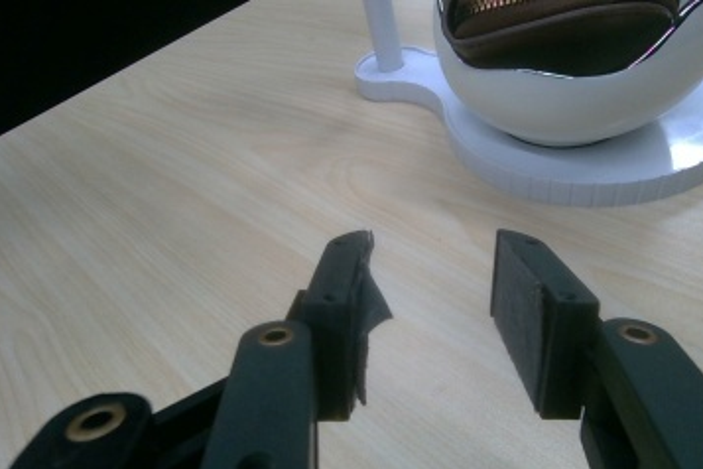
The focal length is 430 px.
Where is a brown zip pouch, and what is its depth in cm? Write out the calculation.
Pixel: (575, 38)
Opposite edges: (447, 38), (660, 38)
Size in pixels = 660 - 447 = 213 px
True size ≈ 8.0 cm
Distance = focal length * true size / size in pixels = 430 * 8.0 / 213 = 16.2 cm
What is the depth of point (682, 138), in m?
0.215
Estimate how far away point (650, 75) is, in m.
0.169
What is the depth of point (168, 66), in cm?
45.9
